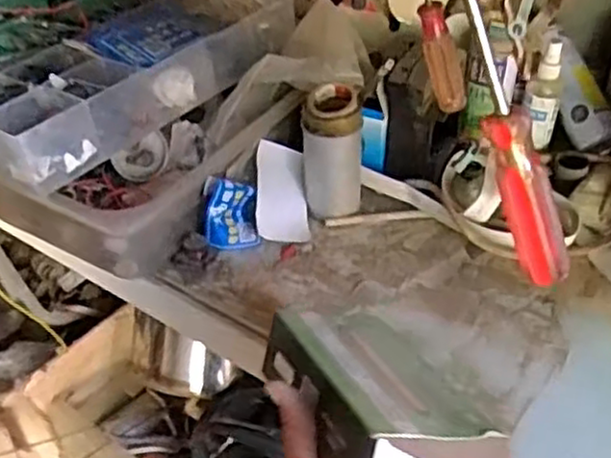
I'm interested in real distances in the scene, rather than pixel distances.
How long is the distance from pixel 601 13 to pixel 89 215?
0.584 metres

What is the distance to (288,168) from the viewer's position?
72.6cm

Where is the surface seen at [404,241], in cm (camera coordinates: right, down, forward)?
(9.5, 1.2, 69.4)

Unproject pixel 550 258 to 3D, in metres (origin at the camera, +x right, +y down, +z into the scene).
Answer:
(0.115, 0.014, 0.337)

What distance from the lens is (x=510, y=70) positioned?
71.6 centimetres

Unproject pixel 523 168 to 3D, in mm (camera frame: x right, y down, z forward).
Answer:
(98, -27, 321)

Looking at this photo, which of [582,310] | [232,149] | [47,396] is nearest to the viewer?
[582,310]

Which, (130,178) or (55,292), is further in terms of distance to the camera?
(55,292)

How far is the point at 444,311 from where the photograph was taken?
627 mm

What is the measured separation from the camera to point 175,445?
910mm

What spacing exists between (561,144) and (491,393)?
33.4 centimetres

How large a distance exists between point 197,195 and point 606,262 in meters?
0.384

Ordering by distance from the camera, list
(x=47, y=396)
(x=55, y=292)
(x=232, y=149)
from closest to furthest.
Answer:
(x=232, y=149), (x=47, y=396), (x=55, y=292)

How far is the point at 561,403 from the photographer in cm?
55.2

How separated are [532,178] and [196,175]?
388mm

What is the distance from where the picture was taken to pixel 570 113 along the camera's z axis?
76.1 centimetres

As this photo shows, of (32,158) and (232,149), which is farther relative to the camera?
(232,149)

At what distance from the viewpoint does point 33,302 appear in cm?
97.6

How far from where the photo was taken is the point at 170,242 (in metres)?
0.662

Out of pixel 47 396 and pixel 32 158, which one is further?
pixel 47 396

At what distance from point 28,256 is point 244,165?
429mm

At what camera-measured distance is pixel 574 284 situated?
0.643m

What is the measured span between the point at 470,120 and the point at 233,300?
308 mm
